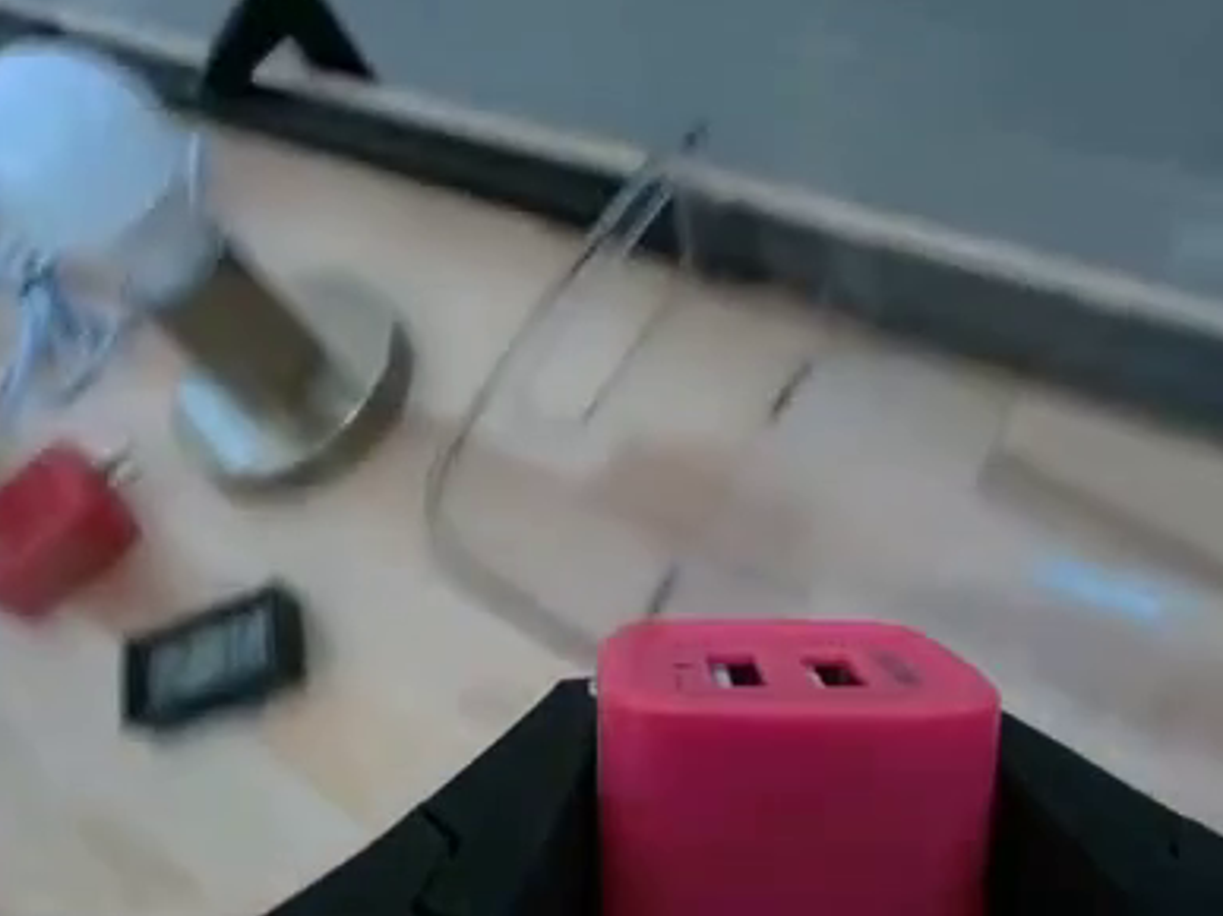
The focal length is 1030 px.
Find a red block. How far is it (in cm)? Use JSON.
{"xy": [794, 740], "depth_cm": 7.8}
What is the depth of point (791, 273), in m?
0.366
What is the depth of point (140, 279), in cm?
33.4
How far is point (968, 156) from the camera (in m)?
0.366
